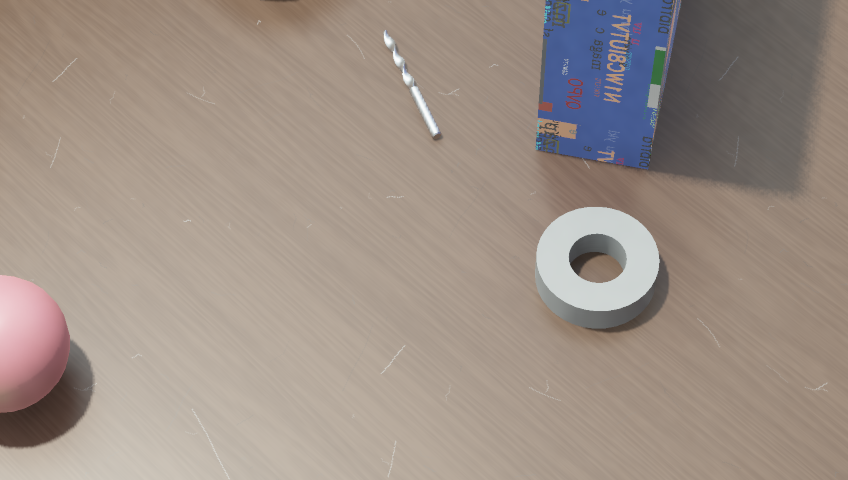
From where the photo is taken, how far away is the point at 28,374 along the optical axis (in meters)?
1.078

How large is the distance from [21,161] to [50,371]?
0.564 ft

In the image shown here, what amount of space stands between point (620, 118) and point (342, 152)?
0.539ft

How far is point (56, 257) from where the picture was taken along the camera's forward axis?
3.860 ft

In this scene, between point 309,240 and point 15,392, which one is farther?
point 309,240

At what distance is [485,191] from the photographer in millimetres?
1198

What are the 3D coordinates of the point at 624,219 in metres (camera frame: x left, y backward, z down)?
(-0.112, -1.165, -0.011)

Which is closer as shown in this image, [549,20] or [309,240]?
[549,20]

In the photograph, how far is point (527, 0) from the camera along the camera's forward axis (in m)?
1.273

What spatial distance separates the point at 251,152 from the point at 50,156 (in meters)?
0.117

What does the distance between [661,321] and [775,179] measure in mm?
118

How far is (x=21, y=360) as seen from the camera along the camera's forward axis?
3.523ft

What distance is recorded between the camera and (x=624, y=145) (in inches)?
46.86

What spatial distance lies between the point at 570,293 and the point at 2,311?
0.304 metres

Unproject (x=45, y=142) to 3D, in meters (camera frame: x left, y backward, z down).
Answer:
(0.221, -1.219, -0.057)

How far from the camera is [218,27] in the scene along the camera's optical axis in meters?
1.263

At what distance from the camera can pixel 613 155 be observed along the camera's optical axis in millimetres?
1201

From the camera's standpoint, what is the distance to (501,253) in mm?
1176

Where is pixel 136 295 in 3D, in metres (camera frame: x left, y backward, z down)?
(0.160, -1.163, 0.031)

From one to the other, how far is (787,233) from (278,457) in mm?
315

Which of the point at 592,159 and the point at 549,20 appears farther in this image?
the point at 592,159
